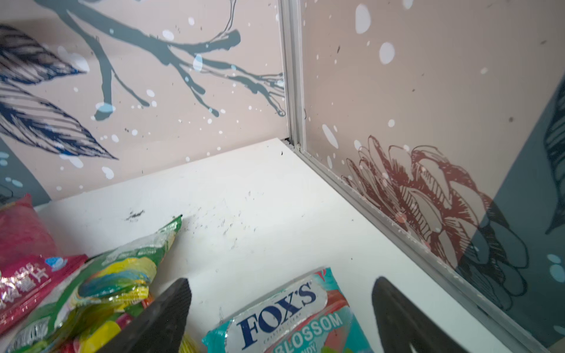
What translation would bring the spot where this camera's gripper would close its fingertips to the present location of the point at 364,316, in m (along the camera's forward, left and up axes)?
(0.099, -0.082, -0.080)

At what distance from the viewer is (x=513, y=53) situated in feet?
0.505

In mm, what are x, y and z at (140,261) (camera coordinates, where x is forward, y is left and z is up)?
(198, 142, -83)

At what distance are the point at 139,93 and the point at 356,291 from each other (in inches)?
19.84

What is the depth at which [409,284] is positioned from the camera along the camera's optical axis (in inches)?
8.36

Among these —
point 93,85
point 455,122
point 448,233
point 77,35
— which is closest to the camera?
point 455,122

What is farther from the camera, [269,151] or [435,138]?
[269,151]

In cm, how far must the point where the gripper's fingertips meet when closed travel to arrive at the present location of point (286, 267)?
15.9

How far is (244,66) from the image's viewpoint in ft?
1.511

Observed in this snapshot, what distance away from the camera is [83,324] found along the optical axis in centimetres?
18.4

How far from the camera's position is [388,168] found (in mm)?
308

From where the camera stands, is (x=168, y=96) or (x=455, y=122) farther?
(x=168, y=96)

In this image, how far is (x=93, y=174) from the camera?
43.2cm

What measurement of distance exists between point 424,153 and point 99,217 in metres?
0.521

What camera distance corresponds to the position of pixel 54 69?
349 mm

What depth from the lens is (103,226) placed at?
33.4 cm

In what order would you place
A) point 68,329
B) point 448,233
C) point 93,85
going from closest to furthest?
point 68,329 → point 448,233 → point 93,85

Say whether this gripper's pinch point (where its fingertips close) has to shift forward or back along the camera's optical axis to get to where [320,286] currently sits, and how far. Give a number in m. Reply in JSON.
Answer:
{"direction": "forward", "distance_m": 0.101}

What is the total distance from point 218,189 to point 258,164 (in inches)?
4.14

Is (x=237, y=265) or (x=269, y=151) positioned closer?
(x=237, y=265)

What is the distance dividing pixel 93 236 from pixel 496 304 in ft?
1.837

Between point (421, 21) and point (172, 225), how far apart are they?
0.384m

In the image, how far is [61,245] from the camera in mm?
308

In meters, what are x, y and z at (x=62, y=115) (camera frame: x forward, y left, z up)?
(0.377, 0.418, 0.104)

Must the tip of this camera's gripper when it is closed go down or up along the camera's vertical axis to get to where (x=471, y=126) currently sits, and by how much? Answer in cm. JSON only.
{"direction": "up", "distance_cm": 9.3}

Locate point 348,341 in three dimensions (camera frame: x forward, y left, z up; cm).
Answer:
(15.4, -5.2, -12.2)

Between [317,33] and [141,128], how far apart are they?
410mm
